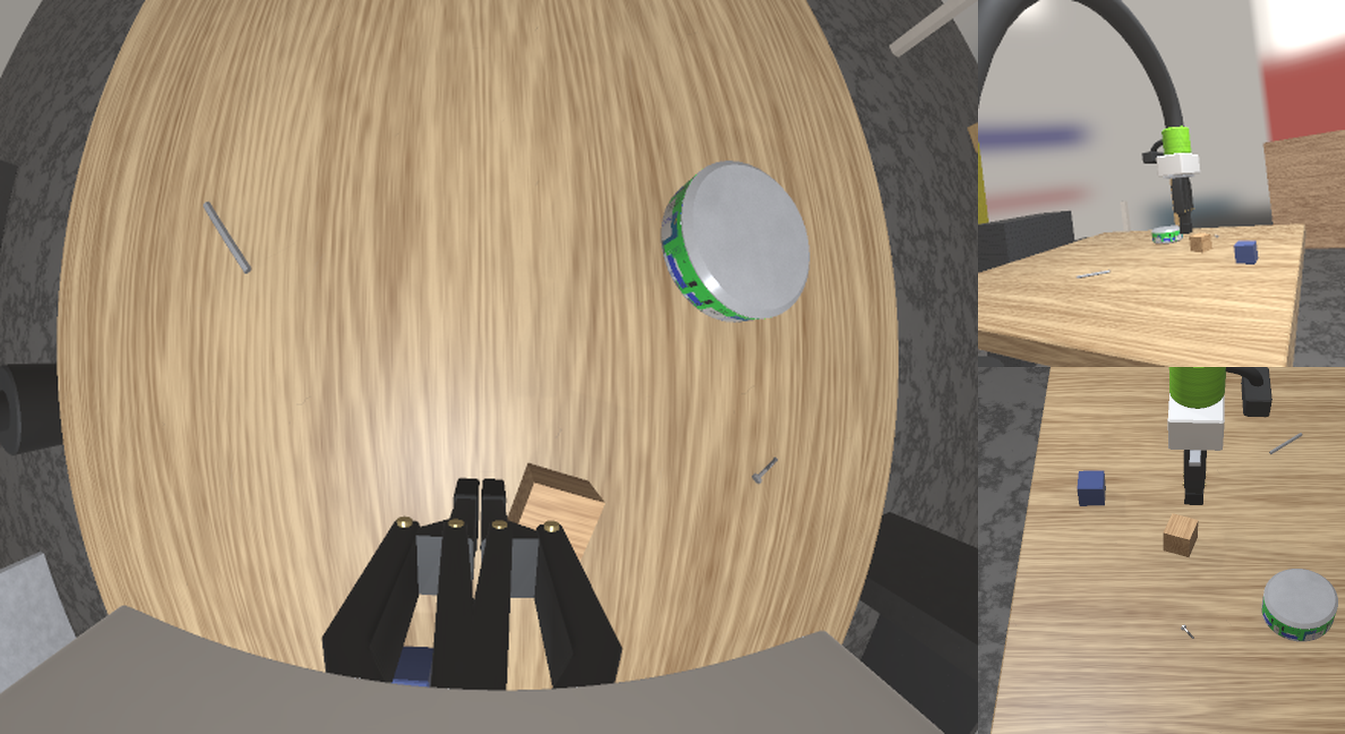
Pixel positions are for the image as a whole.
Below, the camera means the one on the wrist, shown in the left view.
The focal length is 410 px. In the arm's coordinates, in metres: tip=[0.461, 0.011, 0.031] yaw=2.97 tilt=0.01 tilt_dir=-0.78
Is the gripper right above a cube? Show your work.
Cube: at (557, 504)
Going straight down, the gripper lands at: (483, 472)
Gap right in the picture: about 0.034 m
Gap up in the picture: about -0.004 m
Picture right, in the arm's axes = (cos(yaw), sin(yaw)) = (cos(2.97), sin(2.97)) = (-0.985, 0.171)
Picture up, in the arm's axes = (-sin(yaw), cos(yaw)) = (-0.171, -0.985)
Move = gap right * picture right + gap up * picture up = 0.034 * (-0.985, 0.171) + (-0.004) * (-0.171, -0.985) = (-0.033, 0.010) m
New position = tip + move = (0.461, 0.011) + (-0.033, 0.010) = (0.428, 0.021) m
Length of the move = sqrt((-0.033)^2 + 0.010^2) = 0.034 m
Lined up (within 0.02 m)? 0.034 >= 0.02, so no
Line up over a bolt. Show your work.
Bolt: at (758, 475)
Going straight down, the gripper lands at: (483, 472)
Gap right in the picture: about 0.162 m
Gap up in the picture: about -0.005 m
Picture right, in the arm's axes = (cos(yaw), sin(yaw)) = (cos(2.97), sin(2.97)) = (-0.985, 0.171)
Picture up, in the arm's axes = (-sin(yaw), cos(yaw)) = (-0.171, -0.985)
Move = gap right * picture right + gap up * picture up = 0.162 * (-0.985, 0.171) + (-0.005) * (-0.171, -0.985) = (-0.159, 0.033) m
New position = tip + move = (0.461, 0.011) + (-0.159, 0.033) = (0.302, 0.044) m
Length of the move = sqrt((-0.159)^2 + 0.033^2) = 0.162 m
Already lined up (within 0.02 m)? 0.162 >= 0.02, so no
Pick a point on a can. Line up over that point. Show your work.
Can: at (736, 243)
Going straight down, the gripper lands at: (483, 472)
Gap right in the picture: about 0.121 m
Gap up in the picture: about 0.118 m
Picture right, in the arm's axes = (cos(yaw), sin(yaw)) = (cos(2.97), sin(2.97)) = (-0.985, 0.171)
Picture up, in the arm's axes = (-sin(yaw), cos(yaw)) = (-0.171, -0.985)
Move = gap right * picture right + gap up * picture up = 0.121 * (-0.985, 0.171) + 0.118 * (-0.171, -0.985) = (-0.139, -0.096) m
New position = tip + move = (0.461, 0.011) + (-0.139, -0.096) = (0.322, -0.085) m
Length of the move = sqrt((-0.139)^2 + (-0.096)^2) = 0.169 m
Already lined up (within 0.02 m)? 0.169 >= 0.02, so no
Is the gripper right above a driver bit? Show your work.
Driver bit: at (226, 237)
Going straight down, the gripper lands at: (483, 472)
Gap right in the picture: about -0.156 m
Gap up in the picture: about 0.127 m
Picture right, in the arm's axes = (cos(yaw), sin(yaw)) = (cos(2.97), sin(2.97)) = (-0.985, 0.171)
Picture up, in the arm's axes = (-sin(yaw), cos(yaw)) = (-0.171, -0.985)
Move = gap right * picture right + gap up * picture up = -0.156 * (-0.985, 0.171) + 0.127 * (-0.171, -0.985) = (0.132, -0.152) m
New position = tip + move = (0.461, 0.011) + (0.132, -0.152) = (0.593, -0.141) m
Length of the move = sqrt(0.132^2 + (-0.152)^2) = 0.201 m
Lined up (within 0.02 m)? 0.201 >= 0.02, so no
